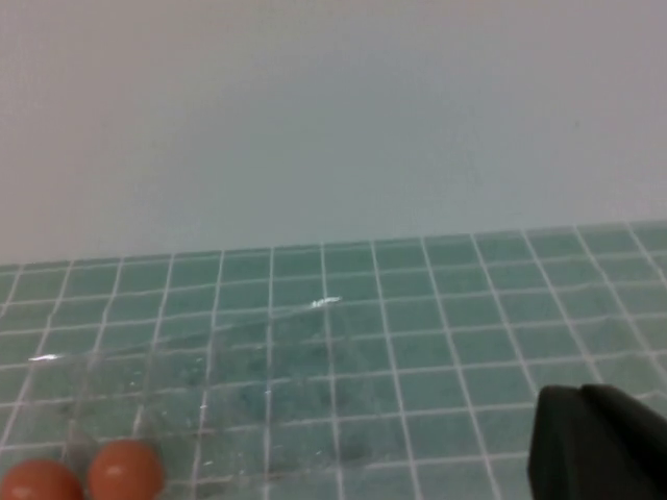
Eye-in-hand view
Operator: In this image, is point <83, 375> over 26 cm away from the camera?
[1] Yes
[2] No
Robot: 1
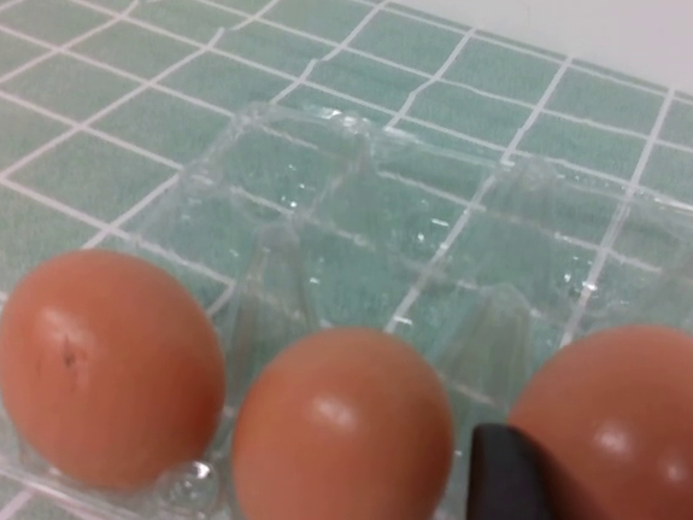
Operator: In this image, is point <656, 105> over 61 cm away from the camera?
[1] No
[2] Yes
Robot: 1
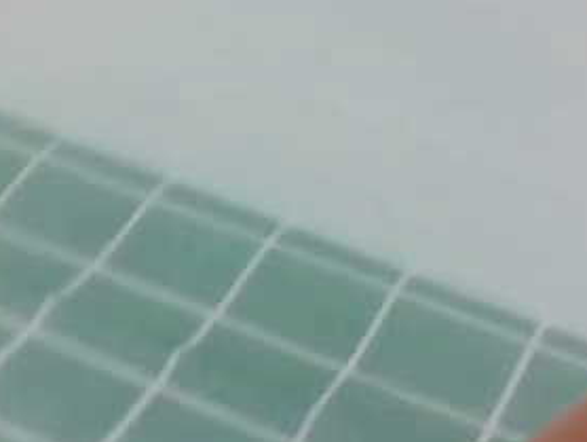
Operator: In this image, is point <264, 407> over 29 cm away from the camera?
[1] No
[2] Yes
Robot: 2
